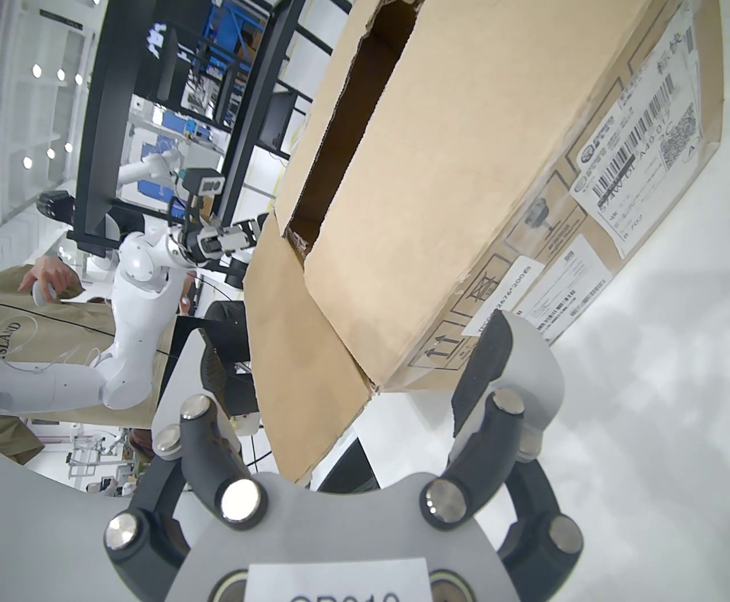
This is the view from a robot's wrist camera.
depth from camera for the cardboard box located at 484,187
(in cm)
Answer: 11.7 cm
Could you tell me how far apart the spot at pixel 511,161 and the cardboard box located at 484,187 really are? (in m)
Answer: 0.014 m
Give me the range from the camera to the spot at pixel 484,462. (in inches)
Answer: 2.6 in
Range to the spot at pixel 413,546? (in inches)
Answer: 2.1 in
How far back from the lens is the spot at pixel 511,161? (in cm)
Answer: 10.9 cm
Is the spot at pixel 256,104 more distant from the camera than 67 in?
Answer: no
